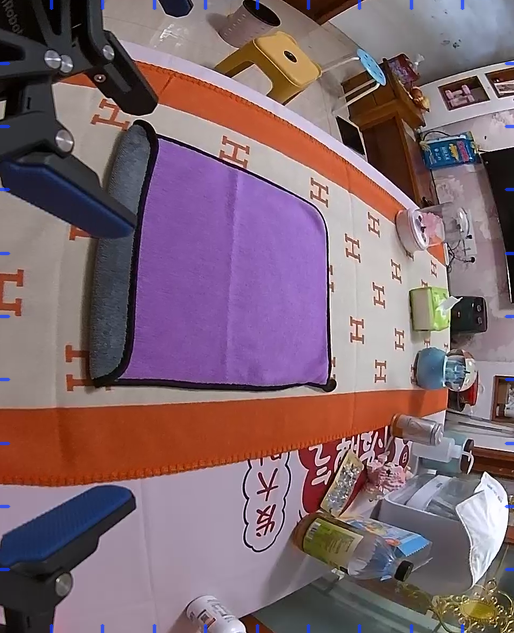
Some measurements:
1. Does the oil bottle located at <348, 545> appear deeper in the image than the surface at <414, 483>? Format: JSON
{"value": false}
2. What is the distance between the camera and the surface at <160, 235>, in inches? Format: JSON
{"value_in": 13.2}
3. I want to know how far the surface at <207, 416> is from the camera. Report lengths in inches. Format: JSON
{"value_in": 14.1}
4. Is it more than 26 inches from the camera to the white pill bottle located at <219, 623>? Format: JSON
{"value": false}
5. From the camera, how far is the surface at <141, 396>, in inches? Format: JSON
{"value_in": 12.2}
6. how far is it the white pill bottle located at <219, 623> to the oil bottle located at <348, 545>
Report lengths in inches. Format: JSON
{"value_in": 8.2}
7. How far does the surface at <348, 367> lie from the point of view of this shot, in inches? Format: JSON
{"value_in": 21.0}
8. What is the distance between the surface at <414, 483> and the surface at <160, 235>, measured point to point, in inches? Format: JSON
{"value_in": 30.0}
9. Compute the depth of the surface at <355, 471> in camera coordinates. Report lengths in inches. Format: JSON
{"value_in": 20.9}
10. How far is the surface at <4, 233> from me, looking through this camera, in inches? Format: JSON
{"value_in": 9.2}
